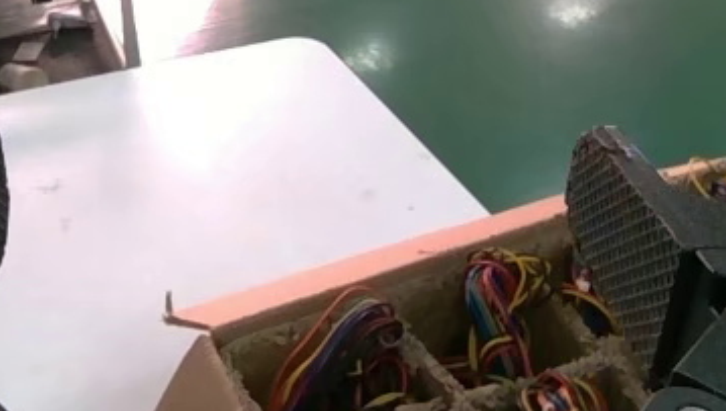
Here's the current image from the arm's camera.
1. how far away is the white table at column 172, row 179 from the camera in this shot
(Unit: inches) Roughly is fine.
About 39 inches from the camera.
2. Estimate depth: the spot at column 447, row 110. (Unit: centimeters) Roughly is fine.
Its depth is about 255 centimeters.
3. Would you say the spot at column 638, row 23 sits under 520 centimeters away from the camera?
yes
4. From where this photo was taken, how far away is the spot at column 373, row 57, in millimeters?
2751 millimeters from the camera.
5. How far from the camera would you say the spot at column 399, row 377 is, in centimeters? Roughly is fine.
Approximately 48 centimeters.
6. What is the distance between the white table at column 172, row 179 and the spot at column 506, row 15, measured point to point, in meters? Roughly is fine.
Somewhere around 2.23 meters.
